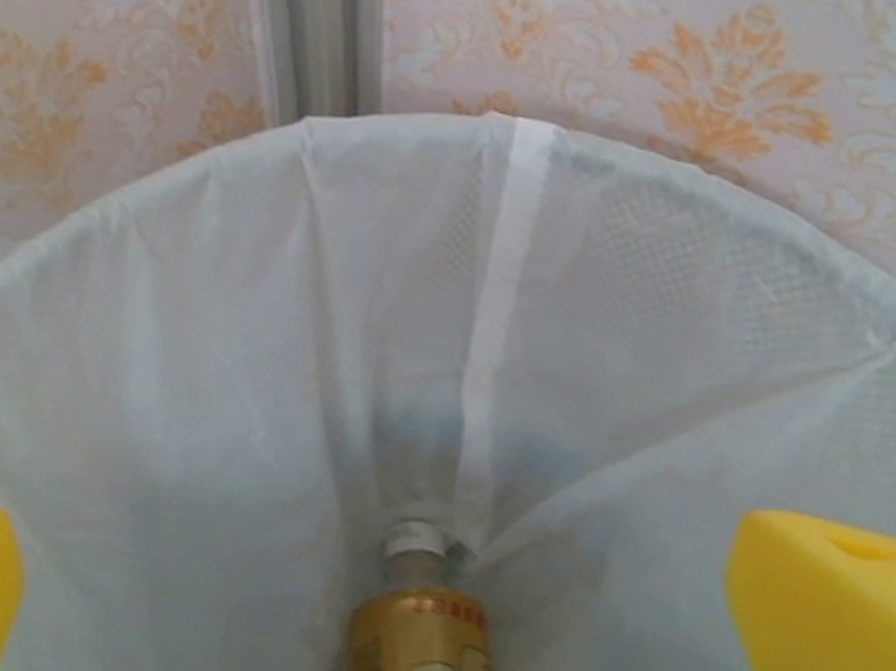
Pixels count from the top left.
Q1. what depth is the bin @ 141,379 at
I need it in m. Digits only.
A1. 0.223

Q2. From the wrist camera, does the bin @ 141,379 show up left or right of the gripper?
A2. left

